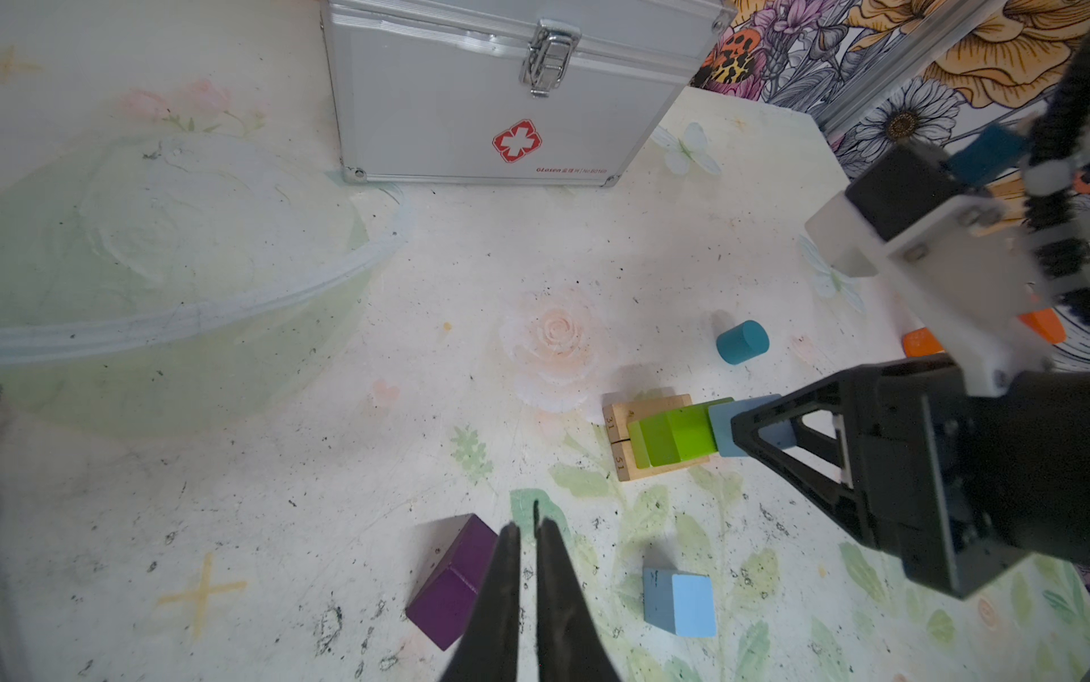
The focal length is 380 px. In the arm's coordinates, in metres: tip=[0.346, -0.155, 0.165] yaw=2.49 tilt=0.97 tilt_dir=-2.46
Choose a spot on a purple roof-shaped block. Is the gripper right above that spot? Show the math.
Purple roof-shaped block: pixel (455, 581)
Where the gripper would land: (441, 542)
Offset right in the picture ≈ 0.005 m
Offset up in the picture ≈ -0.016 m
Picture right, in the arm's axes = (cos(yaw), sin(yaw)) = (cos(2.49), sin(2.49)) = (-0.795, 0.606)
Picture up, in the arm's axes = (-sin(yaw), cos(yaw)) = (-0.606, -0.795)
Move = offset right × picture right + offset up × picture up = 0.005 × (-0.795, 0.606) + (-0.016) × (-0.606, -0.795) = (0.006, 0.016) m
Target = tip + move = (0.346, -0.155) + (0.006, 0.016) = (0.352, -0.139) m
Distance to move = √(0.006² + 0.016²) = 0.017 m
Lined up (within 0.02 m)? 0.017 < 0.02, so yes
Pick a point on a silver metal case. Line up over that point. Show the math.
Silver metal case: pixel (472, 88)
Where the gripper would land: (441, 542)
Offset right in the picture ≈ -0.017 m (as if seen from straight overhead; perspective puts the point's pixel right of the landing spot)
Offset up in the picture ≈ 0.243 m
Picture right, in the arm's axes = (cos(yaw), sin(yaw)) = (cos(2.49), sin(2.49)) = (-0.795, 0.606)
Picture up, in the arm's axes = (-sin(yaw), cos(yaw)) = (-0.606, -0.795)
Move = offset right × picture right + offset up × picture up = -0.017 × (-0.795, 0.606) + 0.243 × (-0.606, -0.795) = (-0.134, -0.203) m
Target = tip + move = (0.346, -0.155) + (-0.134, -0.203) = (0.212, -0.358) m
Distance to move = √((-0.134)² + (-0.203)²) = 0.243 m
Lined up before moving (within 0.02 m)? 0.243 ≥ 0.02, so no
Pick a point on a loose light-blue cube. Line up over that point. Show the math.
Loose light-blue cube: pixel (679, 603)
Where the gripper would land: (441, 542)
Offset right in the picture ≈ 0.139 m
Offset up in the picture ≈ -0.031 m
Picture right, in the arm's axes = (cos(yaw), sin(yaw)) = (cos(2.49), sin(2.49)) = (-0.795, 0.606)
Picture up, in the arm's axes = (-sin(yaw), cos(yaw)) = (-0.606, -0.795)
Move = offset right × picture right + offset up × picture up = 0.139 × (-0.795, 0.606) + (-0.031) × (-0.606, -0.795) = (-0.092, 0.109) m
Target = tip + move = (0.346, -0.155) + (-0.092, 0.109) = (0.254, -0.046) m
Distance to move = √((-0.092)² + 0.109²) = 0.143 m
Lined up before moving (within 0.02 m)? 0.143 ≥ 0.02, so no
